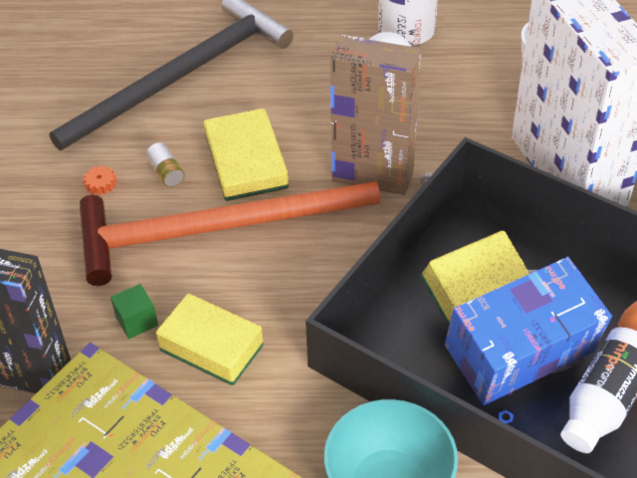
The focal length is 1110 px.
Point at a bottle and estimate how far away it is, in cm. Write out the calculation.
Location: (603, 391)
Edges: (583, 376), (631, 406)
Size in pixels = sqrt((631 - 583)^2 + (406 - 376)^2) = 57 px
Actual size ≈ 4.8 cm
Depth = focal length * actual size / size in pixels = 1110 * 4.8 / 57 = 93.5 cm
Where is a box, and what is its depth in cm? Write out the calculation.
Location: (373, 113)
Edges: (331, 112), (417, 117)
Size in pixels = sqrt((417 - 331)^2 + (117 - 112)^2) = 86 px
Actual size ≈ 9.1 cm
Depth = focal length * actual size / size in pixels = 1110 * 9.1 / 86 = 117.5 cm
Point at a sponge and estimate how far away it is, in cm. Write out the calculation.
Location: (210, 339)
Edges: (167, 317), (252, 359)
Size in pixels = sqrt((252 - 167)^2 + (359 - 317)^2) = 95 px
Actual size ≈ 9.4 cm
Depth = focal length * actual size / size in pixels = 1110 * 9.4 / 95 = 109.8 cm
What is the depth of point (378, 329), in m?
1.127
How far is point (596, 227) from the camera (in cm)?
117.0
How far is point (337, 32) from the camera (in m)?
1.450
